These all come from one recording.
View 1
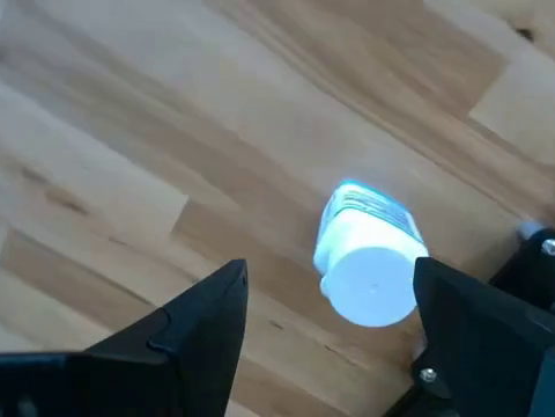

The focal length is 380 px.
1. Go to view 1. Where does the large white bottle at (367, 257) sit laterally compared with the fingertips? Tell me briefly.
Close to 1.6 cm to the right.
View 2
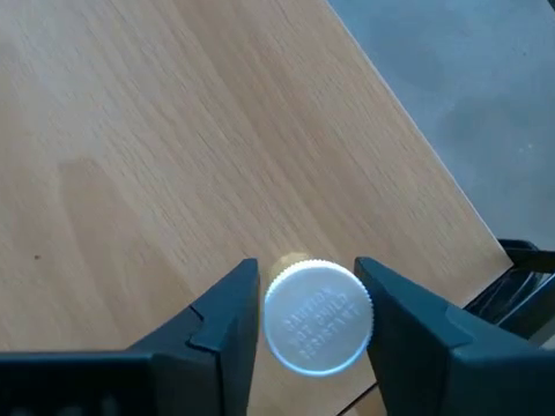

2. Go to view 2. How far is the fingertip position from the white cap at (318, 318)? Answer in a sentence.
The gap is 2.4 cm.
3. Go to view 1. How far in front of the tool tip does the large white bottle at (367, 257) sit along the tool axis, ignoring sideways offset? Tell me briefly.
Roughly 3.8 cm.
